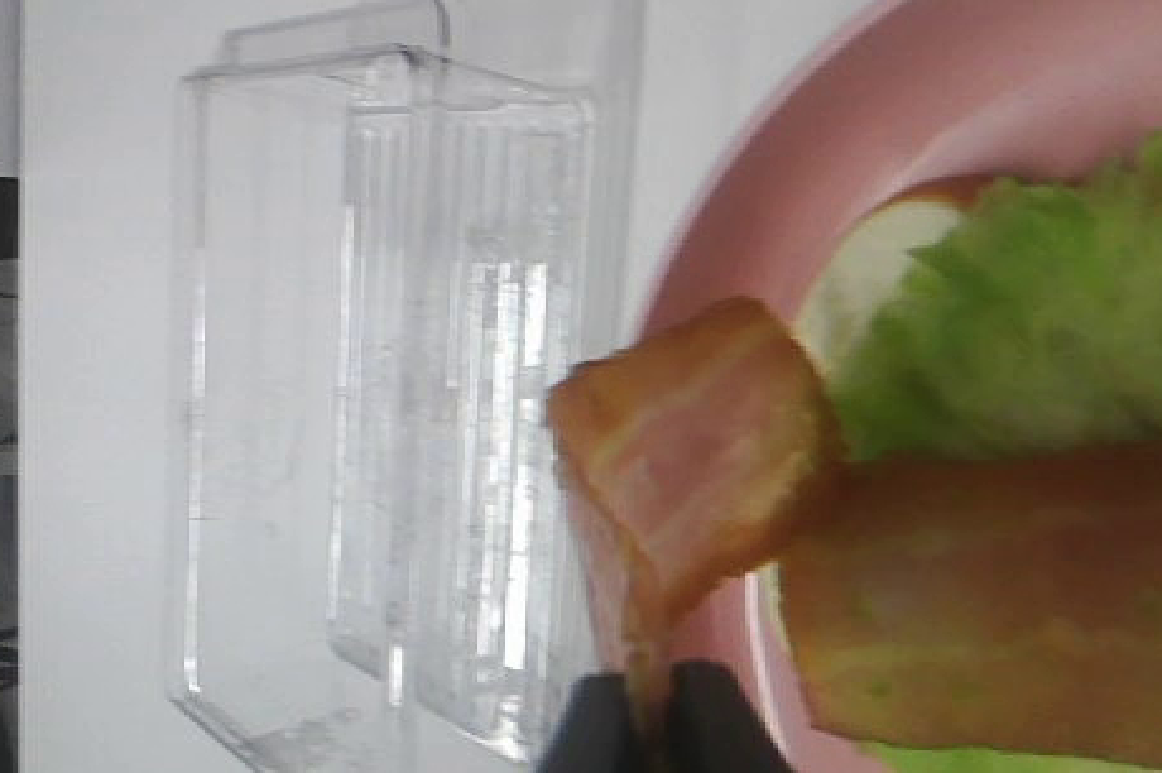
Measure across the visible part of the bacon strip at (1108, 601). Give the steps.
Physical size ≈ 4.3 cm
Endpoints: (1108, 448), (1108, 759)
Size in the image = 759 - 448 = 311 px
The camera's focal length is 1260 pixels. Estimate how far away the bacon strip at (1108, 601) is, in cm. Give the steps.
Distance from the camera = focal length · physical size / size in the image = 1260 · 4.3 / 311 = 17.4 cm
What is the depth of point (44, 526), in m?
0.644
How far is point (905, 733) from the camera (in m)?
0.201
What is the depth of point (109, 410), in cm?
56.4
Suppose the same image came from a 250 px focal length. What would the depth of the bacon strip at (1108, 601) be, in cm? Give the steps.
Distance from the camera = focal length · physical size / size in the image = 250 · 4.3 / 311 = 3.5 cm
